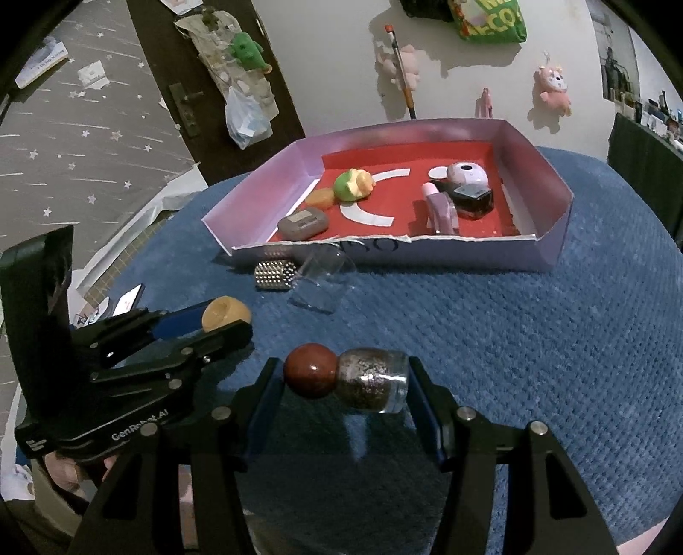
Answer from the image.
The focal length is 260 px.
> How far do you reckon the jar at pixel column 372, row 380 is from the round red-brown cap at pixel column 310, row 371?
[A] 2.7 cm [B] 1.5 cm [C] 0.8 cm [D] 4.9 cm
A
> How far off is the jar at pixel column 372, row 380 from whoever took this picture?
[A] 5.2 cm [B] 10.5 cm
B
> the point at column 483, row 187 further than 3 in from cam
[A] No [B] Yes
B
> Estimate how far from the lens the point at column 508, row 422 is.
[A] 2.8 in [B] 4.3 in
B
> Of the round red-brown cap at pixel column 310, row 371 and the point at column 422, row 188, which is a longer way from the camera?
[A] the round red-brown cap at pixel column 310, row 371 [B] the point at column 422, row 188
B
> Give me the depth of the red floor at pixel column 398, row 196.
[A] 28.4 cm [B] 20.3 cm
A
